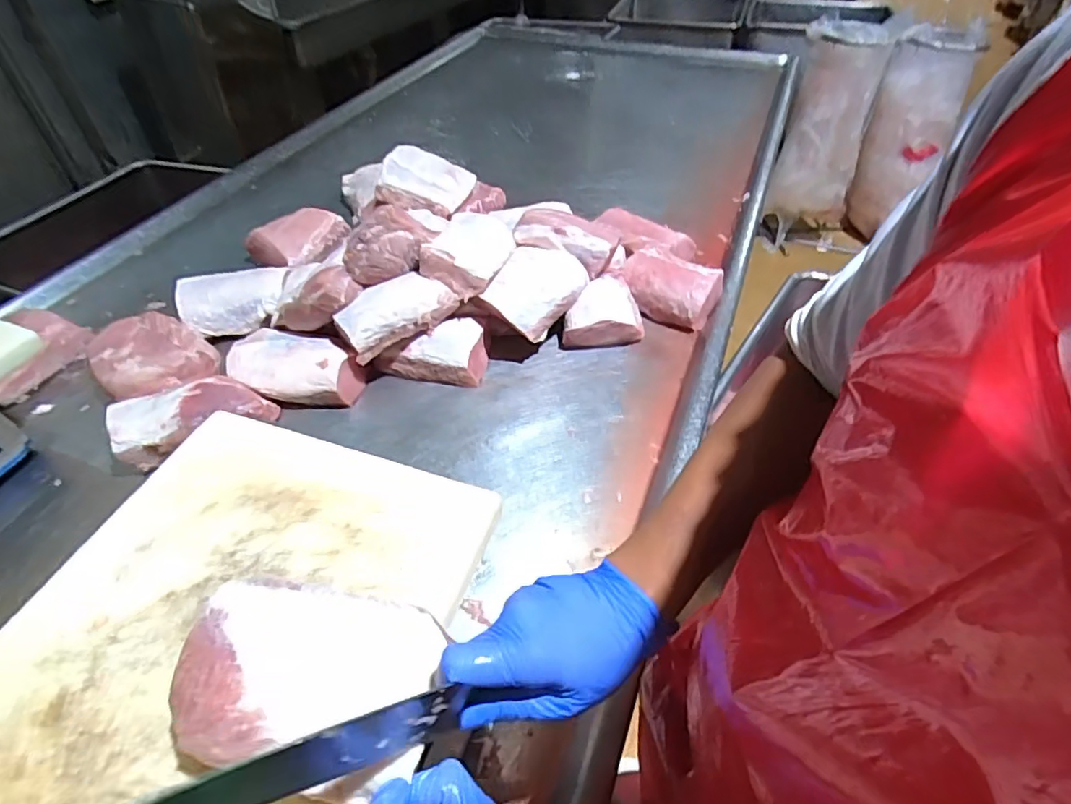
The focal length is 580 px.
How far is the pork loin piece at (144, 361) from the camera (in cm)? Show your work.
Opposite edges: (92, 372), (205, 339)
Physical size ≈ 17.1 cm
Apparent size = √((205 - 92)² + (372 - 339)²) = 118 px
Distance = focal length · physical size / apparent size = 580 · 17.1 / 118 = 84.1 cm
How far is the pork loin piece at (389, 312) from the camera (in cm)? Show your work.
Opposite edges: (345, 340), (445, 285)
Physical size ≈ 16.1 cm
Apparent size = √((445 - 345)² + (340 - 285)²) = 114 px
Distance = focal length · physical size / apparent size = 580 · 16.1 / 114 = 81.9 cm
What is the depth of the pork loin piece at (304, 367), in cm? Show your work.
Opposite edges: (225, 357), (365, 380)
Physical size ≈ 20.2 cm
Apparent size = √((365 - 225)² + (380 - 357)²) = 142 px
Distance = focal length · physical size / apparent size = 580 · 20.2 / 142 = 82.5 cm
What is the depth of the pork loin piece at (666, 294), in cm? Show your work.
Opposite edges: (621, 268), (718, 299)
Physical size ≈ 16.6 cm
Apparent size = √((718 - 621)² + (299 - 268)²) = 102 px
Distance = focal length · physical size / apparent size = 580 · 16.6 / 102 = 94.4 cm
